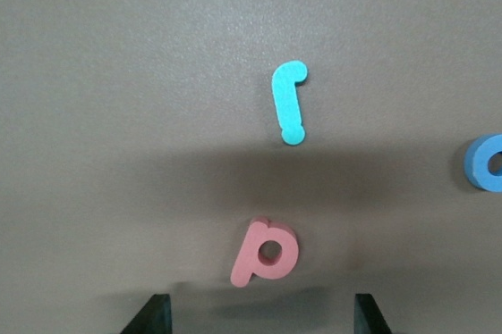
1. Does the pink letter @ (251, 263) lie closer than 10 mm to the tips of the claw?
Nope
